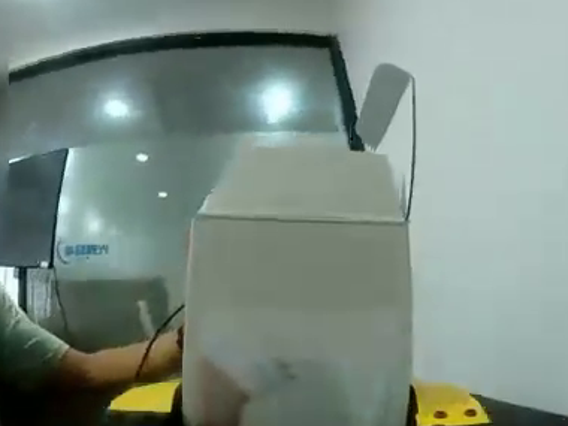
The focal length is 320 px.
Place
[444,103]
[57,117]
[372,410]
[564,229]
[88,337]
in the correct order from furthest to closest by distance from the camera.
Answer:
[57,117]
[88,337]
[444,103]
[564,229]
[372,410]

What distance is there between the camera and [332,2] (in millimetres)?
1262

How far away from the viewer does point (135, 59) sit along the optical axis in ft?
4.251

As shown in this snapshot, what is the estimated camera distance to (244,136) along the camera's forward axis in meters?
1.215

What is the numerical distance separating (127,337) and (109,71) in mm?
1206

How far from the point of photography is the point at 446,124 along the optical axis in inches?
28.05

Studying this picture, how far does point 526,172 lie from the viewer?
46.9cm

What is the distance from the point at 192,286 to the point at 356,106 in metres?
1.334

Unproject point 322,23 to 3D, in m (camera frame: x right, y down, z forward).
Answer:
(0.178, -0.964, 1.380)

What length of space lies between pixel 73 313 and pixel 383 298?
3.979 feet

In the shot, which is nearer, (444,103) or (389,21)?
(444,103)

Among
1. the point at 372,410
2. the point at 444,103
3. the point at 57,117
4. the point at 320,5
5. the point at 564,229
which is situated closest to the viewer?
the point at 372,410

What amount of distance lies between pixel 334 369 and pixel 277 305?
23 mm

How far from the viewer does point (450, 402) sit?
7.4cm

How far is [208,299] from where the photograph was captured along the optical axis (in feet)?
0.263

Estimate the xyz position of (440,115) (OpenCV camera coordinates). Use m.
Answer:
(0.407, -0.264, 0.734)

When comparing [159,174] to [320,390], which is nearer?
[320,390]

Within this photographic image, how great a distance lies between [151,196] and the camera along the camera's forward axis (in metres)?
1.097

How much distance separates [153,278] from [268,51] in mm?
1131

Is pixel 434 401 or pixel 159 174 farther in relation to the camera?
pixel 159 174

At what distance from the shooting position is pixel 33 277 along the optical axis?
36.43 inches

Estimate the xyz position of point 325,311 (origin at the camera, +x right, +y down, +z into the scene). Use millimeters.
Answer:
(10, 25, 77)

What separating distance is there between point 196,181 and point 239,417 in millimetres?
1122
